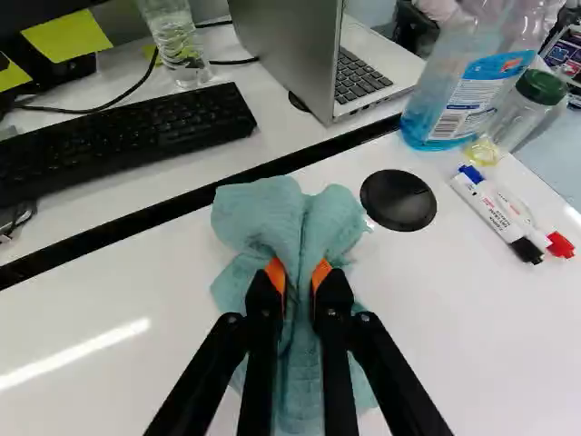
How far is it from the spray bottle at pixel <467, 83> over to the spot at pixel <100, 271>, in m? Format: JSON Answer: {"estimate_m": 0.424}
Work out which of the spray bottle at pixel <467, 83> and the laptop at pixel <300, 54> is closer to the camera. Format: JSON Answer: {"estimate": "spray bottle"}
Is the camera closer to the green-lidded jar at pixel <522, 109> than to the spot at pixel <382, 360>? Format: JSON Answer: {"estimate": false}
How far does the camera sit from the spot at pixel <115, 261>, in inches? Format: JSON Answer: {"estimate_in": 9.1}
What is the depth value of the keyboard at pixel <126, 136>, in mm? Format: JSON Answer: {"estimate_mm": 269}
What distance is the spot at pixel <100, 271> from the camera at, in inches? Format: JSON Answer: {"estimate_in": 8.8}
